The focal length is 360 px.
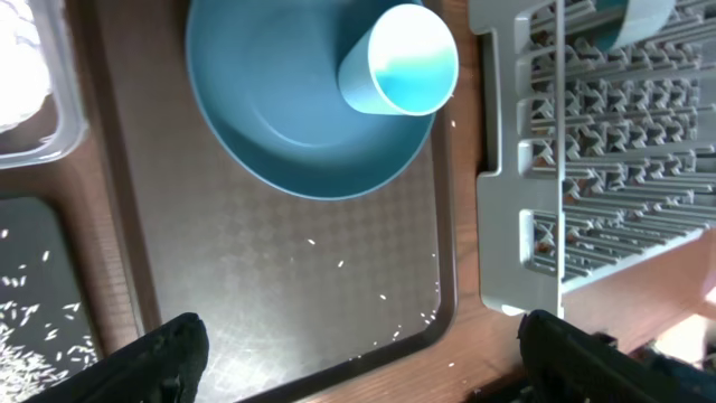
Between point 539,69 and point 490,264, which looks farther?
point 490,264

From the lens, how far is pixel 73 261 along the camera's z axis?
0.254 m

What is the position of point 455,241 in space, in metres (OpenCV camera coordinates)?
(0.104, 0.043, 0.398)

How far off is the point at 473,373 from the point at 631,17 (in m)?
0.429

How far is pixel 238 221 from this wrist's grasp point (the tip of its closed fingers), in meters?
0.232

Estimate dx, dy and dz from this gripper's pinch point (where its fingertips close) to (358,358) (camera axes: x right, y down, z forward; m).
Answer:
(-0.001, 0.126, 0.275)

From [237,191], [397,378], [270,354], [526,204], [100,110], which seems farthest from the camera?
[397,378]

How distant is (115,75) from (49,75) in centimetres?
3.6

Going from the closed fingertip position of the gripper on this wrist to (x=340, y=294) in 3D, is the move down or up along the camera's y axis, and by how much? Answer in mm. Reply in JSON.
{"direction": "down", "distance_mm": 56}

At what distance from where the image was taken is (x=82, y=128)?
24.8 centimetres

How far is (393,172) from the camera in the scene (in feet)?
1.020

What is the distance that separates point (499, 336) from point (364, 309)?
21.4 cm

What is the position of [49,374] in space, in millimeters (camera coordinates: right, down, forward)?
(-220, 122, 254)

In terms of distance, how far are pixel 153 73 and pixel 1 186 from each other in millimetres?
121

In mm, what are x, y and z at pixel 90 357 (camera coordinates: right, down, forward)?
(-199, 114, 264)

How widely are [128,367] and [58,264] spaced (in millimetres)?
250

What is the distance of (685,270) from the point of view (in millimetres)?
683

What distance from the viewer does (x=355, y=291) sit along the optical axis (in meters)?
0.359

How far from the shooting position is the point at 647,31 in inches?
14.73

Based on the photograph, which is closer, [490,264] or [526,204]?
[526,204]

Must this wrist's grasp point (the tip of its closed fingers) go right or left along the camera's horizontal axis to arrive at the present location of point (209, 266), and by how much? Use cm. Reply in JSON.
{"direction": "left", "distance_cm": 12.2}

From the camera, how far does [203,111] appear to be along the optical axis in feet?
0.778

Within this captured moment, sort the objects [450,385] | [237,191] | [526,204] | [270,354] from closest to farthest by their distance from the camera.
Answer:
1. [237,191]
2. [270,354]
3. [526,204]
4. [450,385]

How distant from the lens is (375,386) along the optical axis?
38.8cm

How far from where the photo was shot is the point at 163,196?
276 millimetres

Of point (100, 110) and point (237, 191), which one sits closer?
point (100, 110)

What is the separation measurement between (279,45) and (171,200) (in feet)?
0.499
